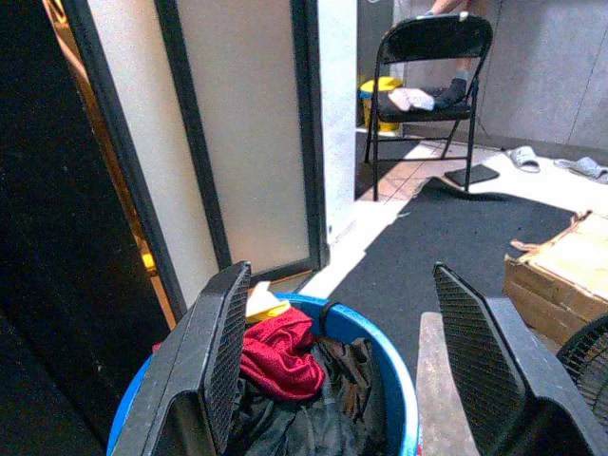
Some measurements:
Any idea how far the point at 34,286 is from the point at 528,335, in cm? -> 41.4 centimetres
Which is nearer to the camera, would you say: the point at 310,289 or the point at 34,286? -> the point at 34,286
How far apart, point to point, are the point at 10,255 and the point at 241,166, in cm? -> 73.1 centimetres
Give me the range from the camera to the point at 10,255. Report lengths in cm. -> 33.7 centimetres
Does the camera see the point at 39,357 from a shorter distance than the point at 528,335? Yes or no? -> no
